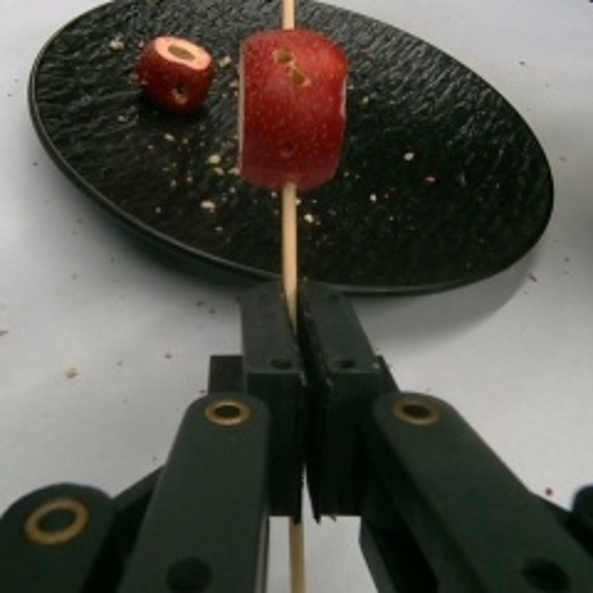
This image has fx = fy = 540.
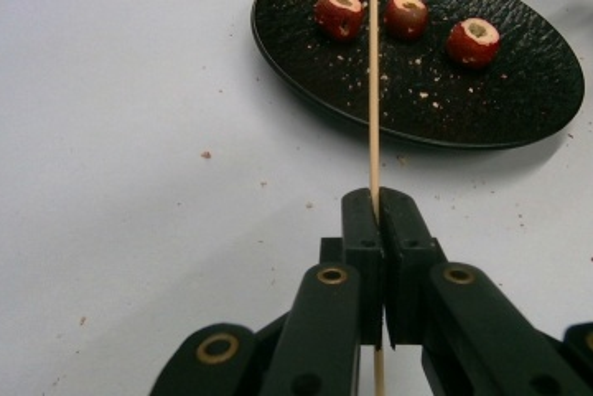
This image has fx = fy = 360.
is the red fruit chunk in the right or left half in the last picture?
Right.

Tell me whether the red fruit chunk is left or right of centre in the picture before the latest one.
Left.

